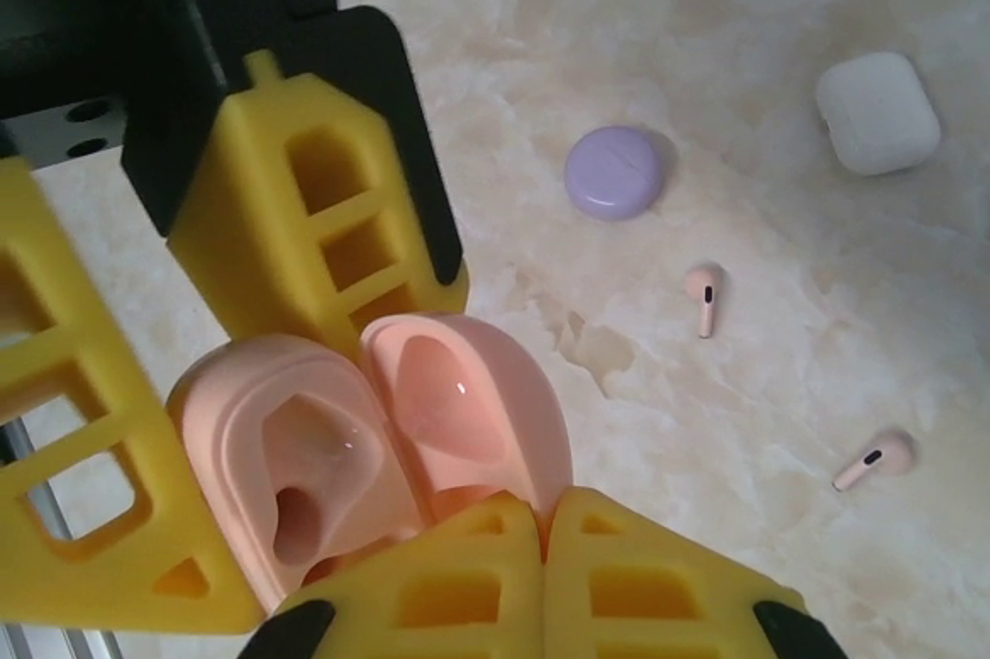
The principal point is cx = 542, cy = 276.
(1) Describe the pale pink earbud's position with the gripper's fingertips as the reference point: three values x, y, z in inches, camera axes x right, y down, z forward.
Solution: (2.9, -1.0, 8.3)
